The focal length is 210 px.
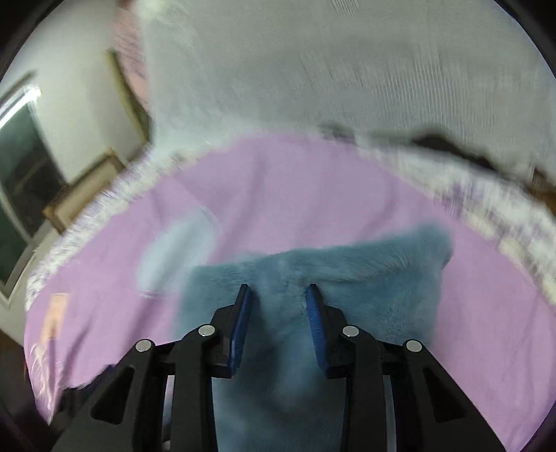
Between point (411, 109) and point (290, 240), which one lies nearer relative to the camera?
point (290, 240)

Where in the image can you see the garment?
(375, 278)

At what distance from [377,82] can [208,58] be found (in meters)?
0.443

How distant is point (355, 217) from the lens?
0.815 ft

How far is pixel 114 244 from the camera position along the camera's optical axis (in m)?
0.345

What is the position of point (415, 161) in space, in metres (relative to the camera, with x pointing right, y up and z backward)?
(0.228, 0.125, -0.290)

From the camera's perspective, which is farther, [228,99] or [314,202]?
[228,99]

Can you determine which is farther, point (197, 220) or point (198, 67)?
point (198, 67)

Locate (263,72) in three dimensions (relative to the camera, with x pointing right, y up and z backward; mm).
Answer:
(-38, 389, -397)

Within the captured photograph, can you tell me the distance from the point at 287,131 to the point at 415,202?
0.319 metres

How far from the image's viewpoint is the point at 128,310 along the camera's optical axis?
0.226 metres

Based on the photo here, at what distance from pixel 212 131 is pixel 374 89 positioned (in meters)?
0.459

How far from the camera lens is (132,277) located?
0.882ft

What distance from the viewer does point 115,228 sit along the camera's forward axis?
0.389m

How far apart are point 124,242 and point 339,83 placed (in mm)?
537

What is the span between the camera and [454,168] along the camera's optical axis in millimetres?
258

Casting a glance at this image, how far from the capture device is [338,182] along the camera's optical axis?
29.1 cm

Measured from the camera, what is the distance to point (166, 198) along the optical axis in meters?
0.408
